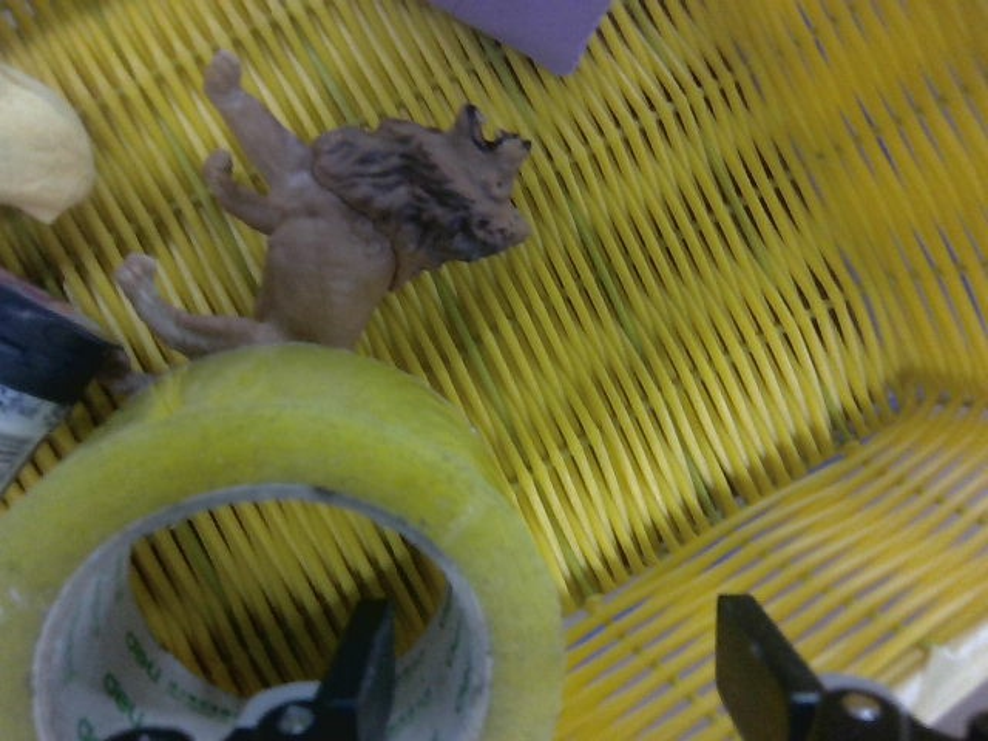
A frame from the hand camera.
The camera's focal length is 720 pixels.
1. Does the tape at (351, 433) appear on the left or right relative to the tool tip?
Left.
